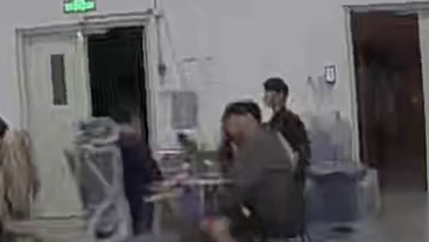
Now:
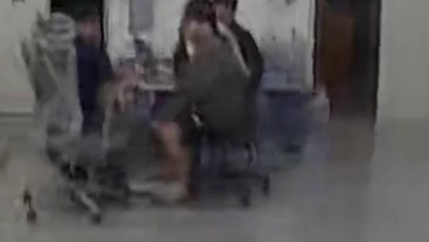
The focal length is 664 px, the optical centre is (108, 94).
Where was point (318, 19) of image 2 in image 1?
[361, 98]
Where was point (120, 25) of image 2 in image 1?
[164, 122]
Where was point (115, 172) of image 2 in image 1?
out of view
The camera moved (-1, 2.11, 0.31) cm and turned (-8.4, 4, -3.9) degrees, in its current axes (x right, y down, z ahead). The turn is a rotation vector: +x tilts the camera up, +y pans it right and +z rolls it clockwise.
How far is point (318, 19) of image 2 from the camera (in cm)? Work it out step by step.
Match in image 1: (361, 98)
Lens distortion: too large to triangulate
Depth by eye ≈ 683.1 cm
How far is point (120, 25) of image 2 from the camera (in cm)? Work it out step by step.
Match in image 1: (164, 122)
Lens distortion: small
Corrected for the turn = (164, 122) rotated by (8.4, -4, 3.9) degrees = (119, 27)
Parallax in y = 27 - 25 = 2 px, too small to triangulate
Depth by eye ≈ 687.2 cm
